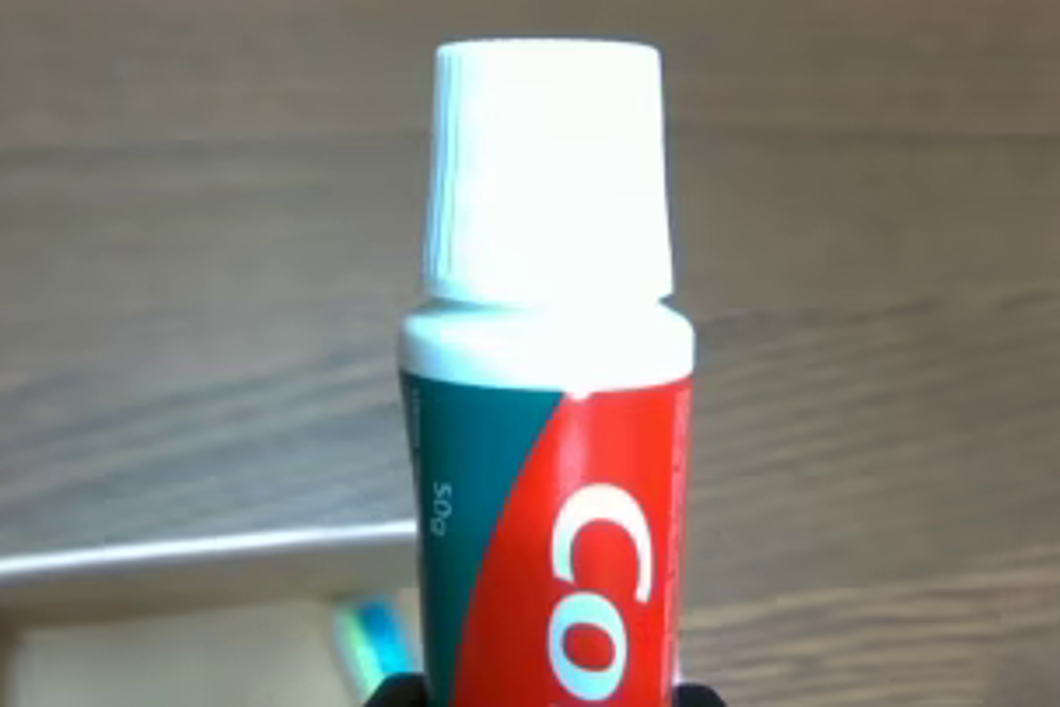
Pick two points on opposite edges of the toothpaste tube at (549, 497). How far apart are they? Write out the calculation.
Physical span: about 1.9 cm
Endpoints: (421, 497), (680, 497)
Span in the image = 680 - 421 = 259 px
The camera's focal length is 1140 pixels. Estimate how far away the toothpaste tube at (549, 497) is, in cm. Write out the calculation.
Distance = focal length * physical span / span in the image = 1140 * 1.9 / 259 = 8.4 cm
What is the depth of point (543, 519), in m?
0.08
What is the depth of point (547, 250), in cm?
8.3
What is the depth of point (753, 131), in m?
0.53
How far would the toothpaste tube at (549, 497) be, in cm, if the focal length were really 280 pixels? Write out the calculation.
Distance = focal length * physical span / span in the image = 280 * 1.9 / 259 = 2.1 cm
